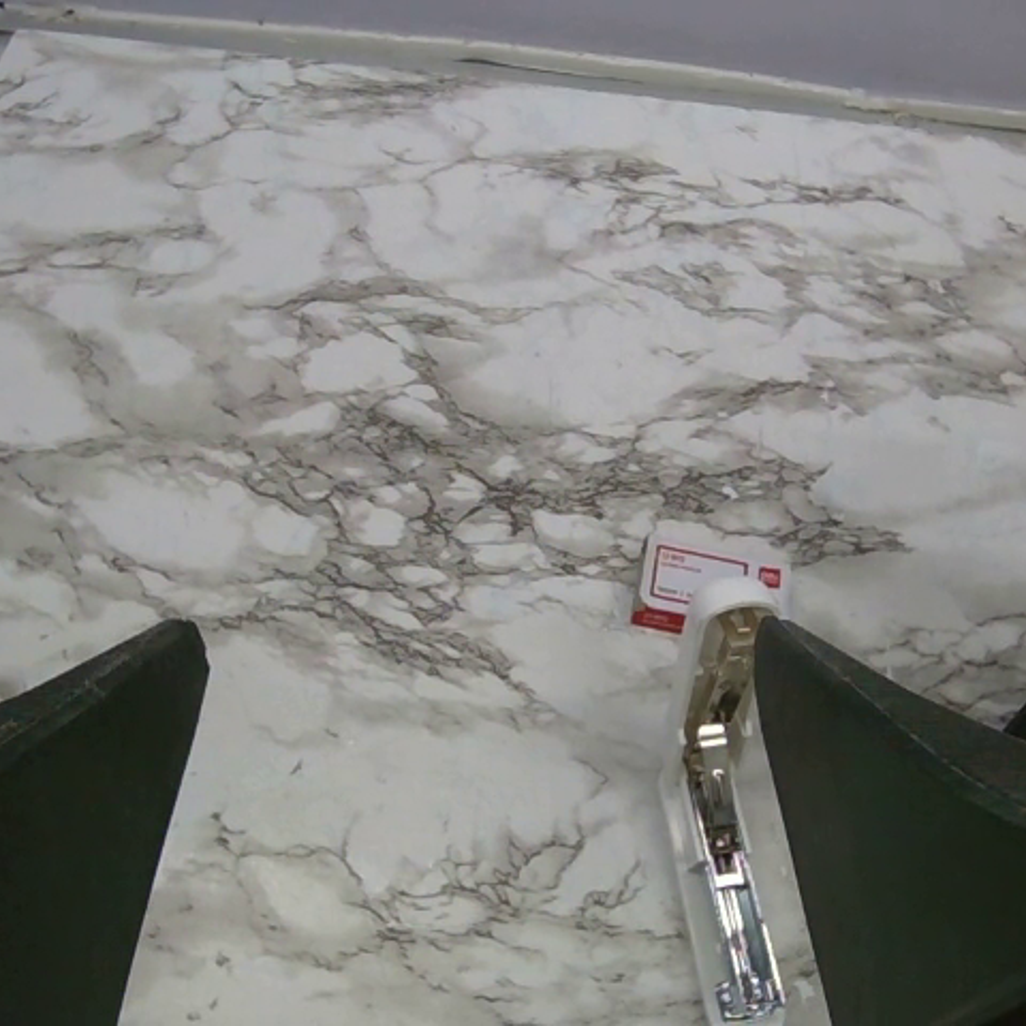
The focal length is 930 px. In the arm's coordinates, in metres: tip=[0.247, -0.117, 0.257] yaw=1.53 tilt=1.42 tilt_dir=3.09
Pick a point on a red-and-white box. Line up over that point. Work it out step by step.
Red-and-white box: pixel (685, 561)
Where the gripper would land: (445, 900)
Gap right in the image ~ 0.103 m
Gap up in the image ~ 0.144 m
Image right, in the arm's axes = (cos(yaw), sin(yaw)) = (cos(1.53), sin(1.53)) = (0.041, 0.999)
Image up, in the arm's axes = (-sin(yaw), cos(yaw)) = (-0.999, 0.041)
Move = gap right * image right + gap up * image up = 0.103 * (0.041, 0.999) + 0.144 * (-0.999, 0.041) = (-0.140, 0.109) m
Target = tip + move = (0.247, -0.117) + (-0.140, 0.109) = (0.107, -0.008) m
Distance to move = sqrt((-0.140)**2 + 0.109**2) = 0.177 m
Lined up before moving (within 0.02 m)? 0.177 >= 0.02, so no
